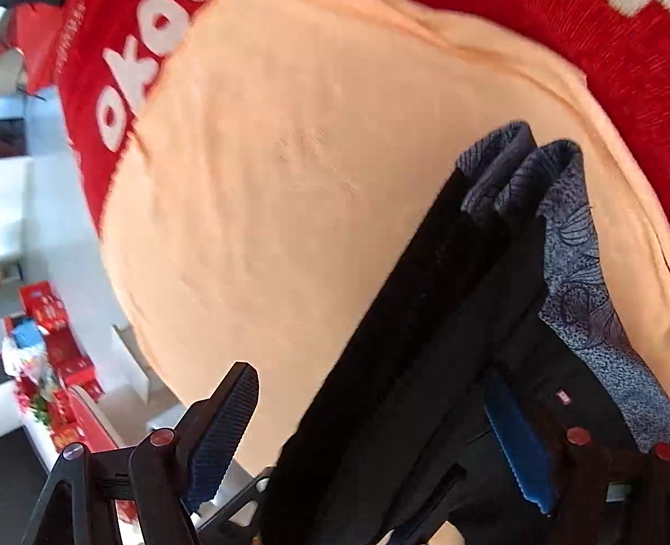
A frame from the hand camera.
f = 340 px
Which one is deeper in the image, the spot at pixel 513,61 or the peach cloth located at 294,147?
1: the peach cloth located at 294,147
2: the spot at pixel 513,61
1
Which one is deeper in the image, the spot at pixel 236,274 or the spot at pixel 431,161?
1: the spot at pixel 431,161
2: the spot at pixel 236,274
2
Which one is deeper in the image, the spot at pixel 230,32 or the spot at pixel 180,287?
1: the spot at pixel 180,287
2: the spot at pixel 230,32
1
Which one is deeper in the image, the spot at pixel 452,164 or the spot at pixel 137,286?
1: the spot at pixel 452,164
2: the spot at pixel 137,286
2
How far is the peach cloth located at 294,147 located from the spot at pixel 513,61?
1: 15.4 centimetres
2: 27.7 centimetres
1
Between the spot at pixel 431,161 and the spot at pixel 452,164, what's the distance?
1.3 centimetres
